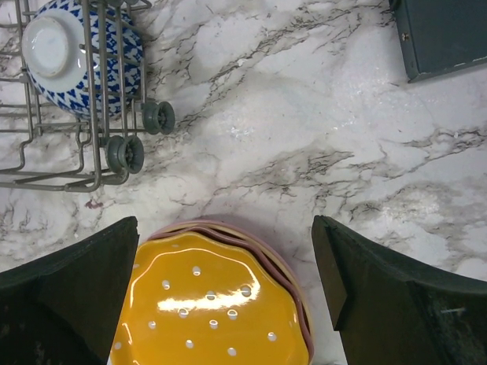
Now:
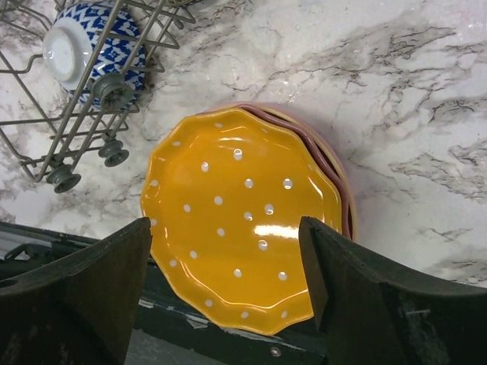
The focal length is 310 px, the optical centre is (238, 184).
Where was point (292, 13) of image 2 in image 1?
[225, 142]
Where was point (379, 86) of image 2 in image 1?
[306, 195]
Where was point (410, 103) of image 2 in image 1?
[332, 207]
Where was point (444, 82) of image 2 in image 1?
[354, 190]
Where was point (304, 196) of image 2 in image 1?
[263, 301]
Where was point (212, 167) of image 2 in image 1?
[172, 284]
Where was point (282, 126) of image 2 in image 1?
[234, 244]
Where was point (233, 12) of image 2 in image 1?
[173, 141]
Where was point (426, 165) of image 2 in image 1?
hidden
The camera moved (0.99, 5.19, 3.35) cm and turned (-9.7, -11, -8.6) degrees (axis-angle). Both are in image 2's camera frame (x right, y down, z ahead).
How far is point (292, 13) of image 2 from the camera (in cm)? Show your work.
Match in image 1: (225, 142)
Lens distortion: small
With the camera's turn undone = (225, 142) rotated by (9.7, 11, 8.6) degrees = (296, 89)
Disparity in y = 89 - 13 = 76 px
Pixels from centre = 89 - 184 = -95 px
Depth = (focal length × move down - pixels from centre × move ahead) / disparity = (310 × 5.19 - (-95) × 3.35) / 76 = (1608.9 - (-318.25)) / 76 = 1927.15 / 76 = 25.4 cm
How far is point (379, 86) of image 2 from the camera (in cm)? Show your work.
Match in image 1: (306, 195)
Lens distortion: small
With the camera's turn undone = (306, 195) rotated by (9.7, 11, 8.6) degrees = (374, 157)
Disparity in y = 157 - 86 = 71 px
Pixels from centre = 157 - 184 = -27 px
Depth = (focal length × move down - pixels from centre × move ahead) / disparity = (310 × 5.19 - (-27) × 3.35) / 71 = (1608.9 - (-90.45)) / 71 = 1699.35 / 71 = 23.9 cm
